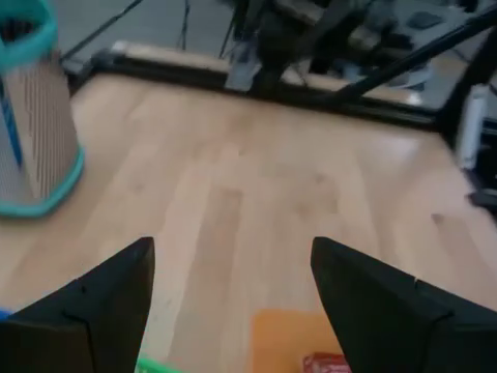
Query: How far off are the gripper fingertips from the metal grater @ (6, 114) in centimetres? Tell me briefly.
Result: 30.6 centimetres, roughly.
